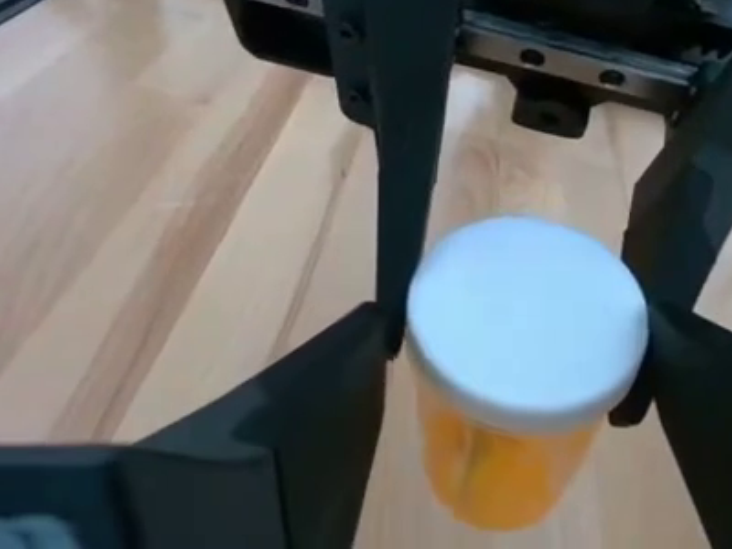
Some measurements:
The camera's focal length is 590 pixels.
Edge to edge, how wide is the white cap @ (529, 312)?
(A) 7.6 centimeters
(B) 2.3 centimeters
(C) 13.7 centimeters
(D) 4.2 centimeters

(D)

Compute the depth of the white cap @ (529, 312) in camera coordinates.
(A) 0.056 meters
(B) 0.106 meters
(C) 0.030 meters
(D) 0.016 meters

(B)

